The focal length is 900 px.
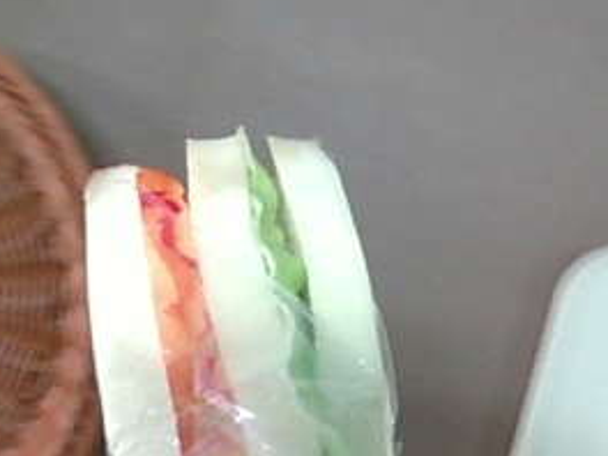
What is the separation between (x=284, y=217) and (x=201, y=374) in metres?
0.041

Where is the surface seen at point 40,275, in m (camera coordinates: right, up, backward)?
(-0.129, -0.024, -0.444)

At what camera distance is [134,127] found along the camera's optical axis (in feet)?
1.496

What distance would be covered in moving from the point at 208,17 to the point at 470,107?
13.7 centimetres

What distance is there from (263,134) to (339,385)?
320 mm

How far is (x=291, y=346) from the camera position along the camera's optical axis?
14.6 cm

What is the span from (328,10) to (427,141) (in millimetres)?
81

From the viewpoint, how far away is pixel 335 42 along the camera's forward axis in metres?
0.451

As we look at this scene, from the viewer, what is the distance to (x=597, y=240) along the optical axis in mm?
444

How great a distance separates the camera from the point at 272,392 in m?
0.139

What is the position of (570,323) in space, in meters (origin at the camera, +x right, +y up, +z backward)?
(0.133, -0.048, -0.440)

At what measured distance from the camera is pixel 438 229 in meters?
0.448

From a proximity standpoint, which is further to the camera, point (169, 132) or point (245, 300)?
point (169, 132)

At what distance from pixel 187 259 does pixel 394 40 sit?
1.026ft

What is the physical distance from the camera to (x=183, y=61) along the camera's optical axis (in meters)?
0.455

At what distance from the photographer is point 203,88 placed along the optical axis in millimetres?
455

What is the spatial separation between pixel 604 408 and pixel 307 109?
21.2 centimetres

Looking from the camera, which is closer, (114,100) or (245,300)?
(245,300)

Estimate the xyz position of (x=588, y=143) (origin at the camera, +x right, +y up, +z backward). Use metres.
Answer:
(0.142, 0.041, -0.444)

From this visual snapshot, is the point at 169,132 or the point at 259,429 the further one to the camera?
the point at 169,132

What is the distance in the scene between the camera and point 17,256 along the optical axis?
445mm
